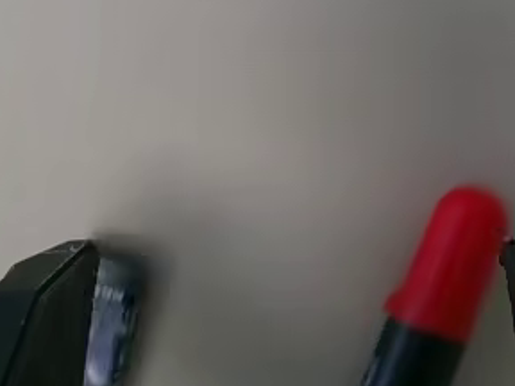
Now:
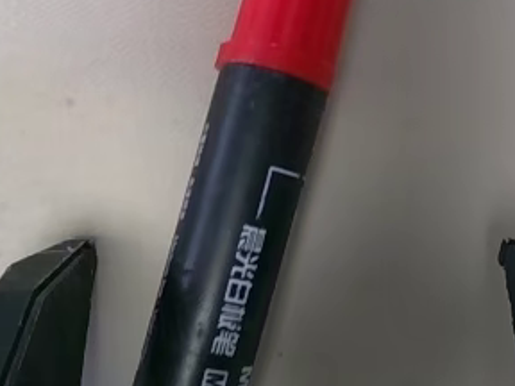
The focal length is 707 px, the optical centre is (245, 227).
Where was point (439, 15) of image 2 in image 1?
out of view
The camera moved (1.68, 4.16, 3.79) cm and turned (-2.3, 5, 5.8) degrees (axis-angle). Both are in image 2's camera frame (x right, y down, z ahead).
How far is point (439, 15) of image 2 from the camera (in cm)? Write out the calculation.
Same point in image 1: out of view, so can't triangulate
Estimated depth ≈ 12.8 cm
